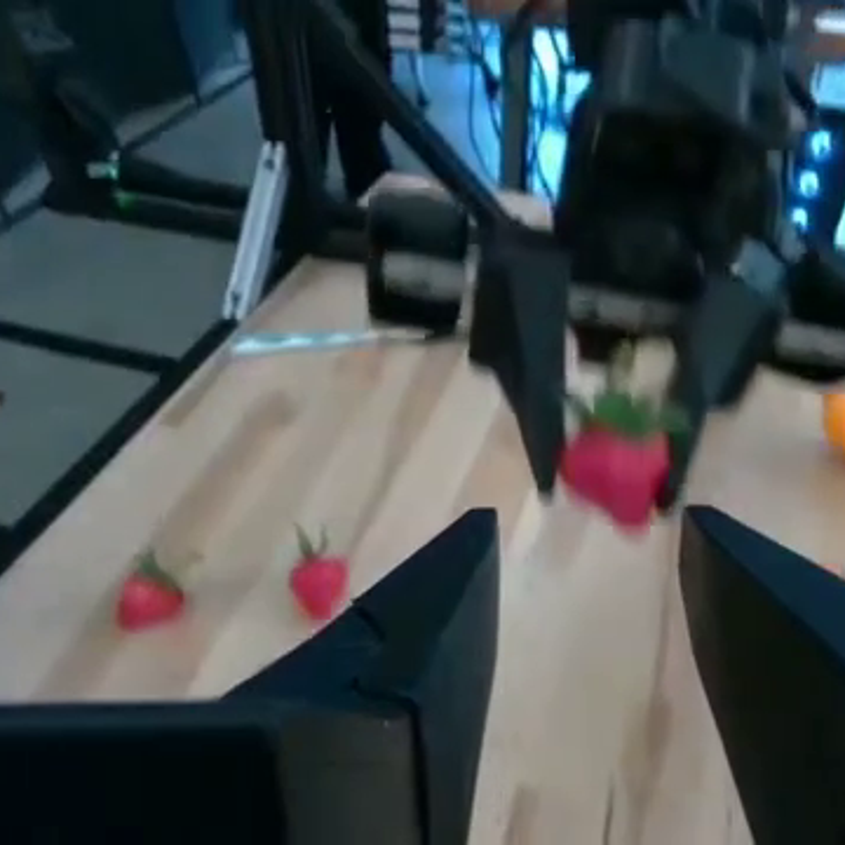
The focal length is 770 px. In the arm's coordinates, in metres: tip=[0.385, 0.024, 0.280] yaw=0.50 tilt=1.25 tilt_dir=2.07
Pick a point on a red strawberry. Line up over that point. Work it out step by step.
Red strawberry: pixel (153, 599)
Where the gripper would land: below the image
Gap right in the image ~ -0.214 m
Gap up in the image ~ 0.182 m
Image right, in the arm's axes = (cos(yaw), sin(yaw)) = (cos(0.50), sin(0.50)) = (0.878, 0.479)
Image up, in the arm's axes = (-sin(yaw), cos(yaw)) = (-0.479, 0.878)
Move = gap right * image right + gap up * image up = -0.214 * (0.878, 0.479) + 0.182 * (-0.479, 0.878) = (-0.275, 0.057) m
Target = tip + move = (0.385, 0.024) + (-0.275, 0.057) = (0.110, 0.081) m
Length of the move = sqrt((-0.275)**2 + 0.057**2) = 0.281 m
Already lined up (within 0.02 m)? 0.281 >= 0.02, so no
